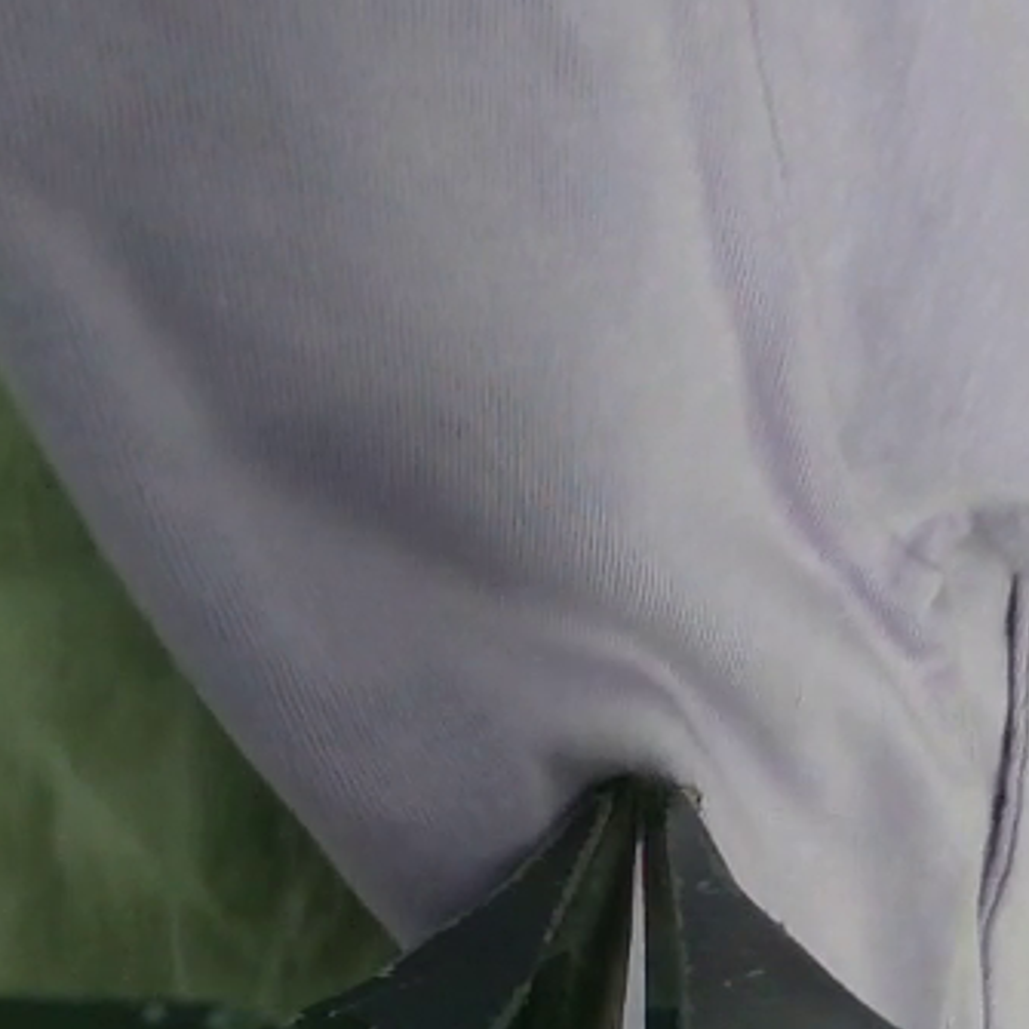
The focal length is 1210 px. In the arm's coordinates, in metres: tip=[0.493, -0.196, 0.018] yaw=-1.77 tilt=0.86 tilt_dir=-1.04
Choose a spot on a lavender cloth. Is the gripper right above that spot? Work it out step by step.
Lavender cloth: pixel (625, 385)
Spot straight below the gripper: (616, 801)
Error right in the image ≈ -0.003 m
Error up in the image ≈ 0.052 m
Image right, in the arm's axes = (cos(yaw), sin(yaw)) = (cos(-1.77), sin(-1.77)) = (-0.198, -0.980)
Image up, in the arm's axes = (-sin(yaw), cos(yaw)) = (0.980, -0.198)
Move = error right · image right + error up · image up = -0.003 · (-0.198, -0.980) + 0.052 · (0.980, -0.198) = (0.052, -0.007) m
Goal = tip + move = (0.493, -0.196) + (0.052, -0.007) = (0.545, -0.203) m
Distance to move = √(0.052² + (-0.007)²) = 0.052 m
Lined up (within 0.02 m)? 0.052 ≥ 0.02, so no
